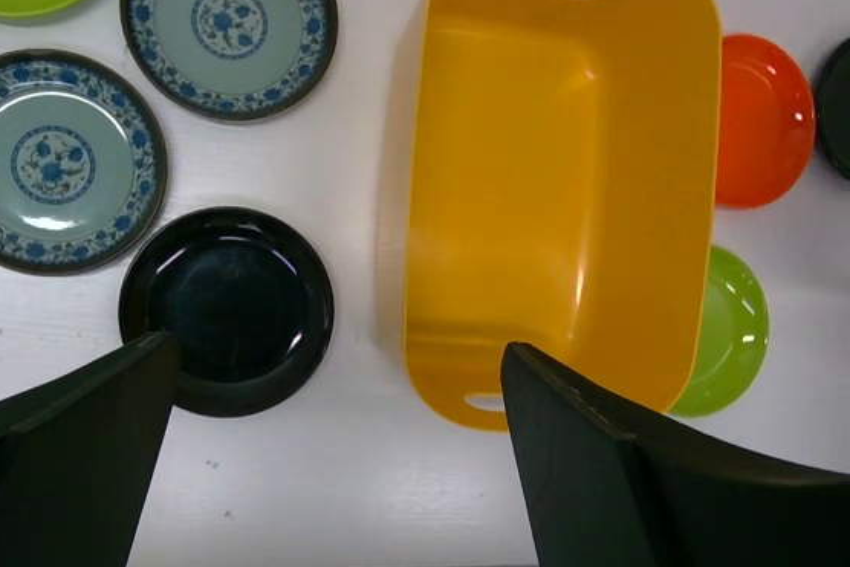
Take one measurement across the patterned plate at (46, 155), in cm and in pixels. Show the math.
True span ≈ 14.8 cm
Edge pixels: (45, 51), (45, 272)
Span in the image = 272 - 51 = 221 px
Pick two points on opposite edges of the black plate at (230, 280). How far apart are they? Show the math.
True span ≈ 14.7 cm
Edge pixels: (164, 229), (298, 389)
Span in the image = √((298 - 164)² + (389 - 229)²) = 209 px
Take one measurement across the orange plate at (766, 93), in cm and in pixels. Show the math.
True span ≈ 13.9 cm
Edge pixels: (763, 203), (771, 43)
Span in the image = √((771 - 763)² + (203 - 43)²) = 160 px
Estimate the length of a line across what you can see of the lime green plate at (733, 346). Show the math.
True span ≈ 13.4 cm
Edge pixels: (711, 413), (747, 264)
Span in the image = √((747 - 711)² + (413 - 264)²) = 153 px
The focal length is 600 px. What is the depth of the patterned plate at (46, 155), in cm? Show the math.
Depth = focal length · true span / span in the image = 600 · 14.8 / 221 = 40.2 cm
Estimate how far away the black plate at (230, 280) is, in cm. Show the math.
Depth = focal length · true span / span in the image = 600 · 14.7 / 209 = 42.2 cm
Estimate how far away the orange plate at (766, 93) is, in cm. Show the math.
Depth = focal length · true span / span in the image = 600 · 13.9 / 160 = 52.1 cm
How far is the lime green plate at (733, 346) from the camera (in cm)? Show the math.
Depth = focal length · true span / span in the image = 600 · 13.4 / 153 = 52.5 cm
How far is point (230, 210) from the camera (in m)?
0.423
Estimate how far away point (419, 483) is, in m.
0.479
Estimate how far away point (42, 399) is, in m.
0.098
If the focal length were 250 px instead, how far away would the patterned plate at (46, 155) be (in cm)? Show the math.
Depth = focal length · true span / span in the image = 250 · 14.8 / 221 = 16.7 cm
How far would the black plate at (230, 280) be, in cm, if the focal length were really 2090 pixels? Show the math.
Depth = focal length · true span / span in the image = 2090 · 14.7 / 209 = 147.0 cm
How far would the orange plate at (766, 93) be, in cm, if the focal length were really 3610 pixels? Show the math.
Depth = focal length · true span / span in the image = 3610 · 13.9 / 160 = 313.6 cm
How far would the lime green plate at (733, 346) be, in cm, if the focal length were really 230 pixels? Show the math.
Depth = focal length · true span / span in the image = 230 · 13.4 / 153 = 20.1 cm
